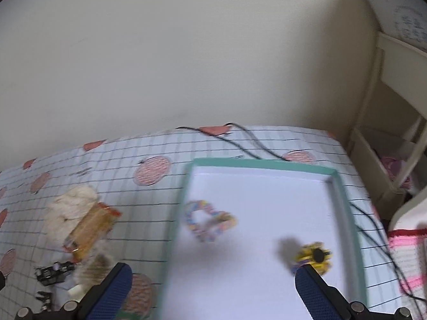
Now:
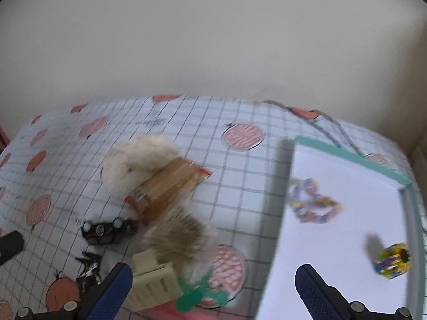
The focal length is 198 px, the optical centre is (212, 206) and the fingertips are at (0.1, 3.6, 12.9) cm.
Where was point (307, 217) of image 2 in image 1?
[202, 236]
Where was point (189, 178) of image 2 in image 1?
[104, 221]
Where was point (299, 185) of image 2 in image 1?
[189, 209]
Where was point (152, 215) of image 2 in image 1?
[80, 257]
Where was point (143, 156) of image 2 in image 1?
[71, 207]
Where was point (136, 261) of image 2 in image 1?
[70, 294]
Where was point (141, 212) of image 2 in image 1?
[73, 255]
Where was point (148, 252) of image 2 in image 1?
[77, 286]
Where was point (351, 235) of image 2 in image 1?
[258, 243]
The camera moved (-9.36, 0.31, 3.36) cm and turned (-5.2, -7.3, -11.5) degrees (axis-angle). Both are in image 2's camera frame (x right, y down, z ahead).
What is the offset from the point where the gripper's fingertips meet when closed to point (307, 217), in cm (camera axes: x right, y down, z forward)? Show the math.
Match in image 1: (202, 236)
Lens distortion: too large to triangulate
Estimated depth ≈ 20.1 cm
Right of the camera ≈ 10.6 cm
Down from the camera ≈ 1.2 cm
Offset = (right, down, depth) - fingertips = (10.6, 1.2, 20.1) - (0.1, 3.6, 12.9) = (10.5, -2.4, 7.2) cm
Between the fingers? no
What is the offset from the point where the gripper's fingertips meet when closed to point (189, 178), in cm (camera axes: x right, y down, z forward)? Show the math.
Match in image 1: (104, 221)
Lens distortion: too large to triangulate
Estimated depth ≈ 23.2 cm
Right of the camera = (x - centre x) * depth / focal length = (189 - 212) * 23.2 / 198 = -2.7 cm
Down from the camera = (y - centre y) * depth / focal length = (178 - 206) * 23.2 / 198 = -3.3 cm
Offset = (right, down, depth) - fingertips = (-2.7, -3.3, 23.2) - (0.1, 3.6, 12.9) = (-2.8, -6.9, 10.3) cm
Between the fingers? no
